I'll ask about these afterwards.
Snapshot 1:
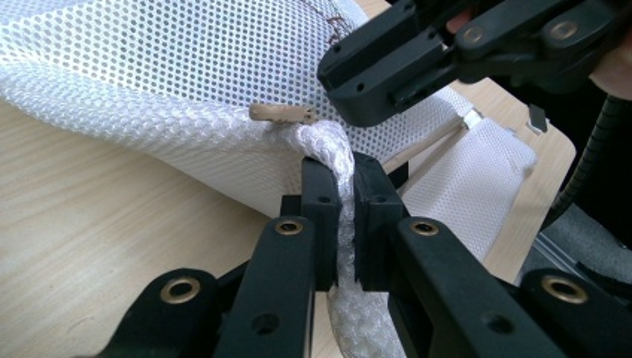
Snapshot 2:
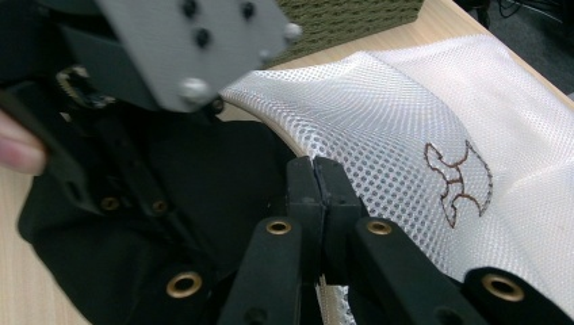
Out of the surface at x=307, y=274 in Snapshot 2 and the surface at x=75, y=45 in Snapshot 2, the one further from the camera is the surface at x=307, y=274 in Snapshot 2.
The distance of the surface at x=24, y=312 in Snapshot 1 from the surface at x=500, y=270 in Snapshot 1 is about 30.8 cm.
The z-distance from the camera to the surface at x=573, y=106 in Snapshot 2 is 33.4 cm.
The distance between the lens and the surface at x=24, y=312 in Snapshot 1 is 15.9 cm.
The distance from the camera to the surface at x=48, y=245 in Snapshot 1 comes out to 17.8 cm.
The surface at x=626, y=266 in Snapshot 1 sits 110.4 cm from the camera.
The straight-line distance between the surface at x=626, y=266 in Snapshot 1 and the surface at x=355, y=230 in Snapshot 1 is 149.8 cm.
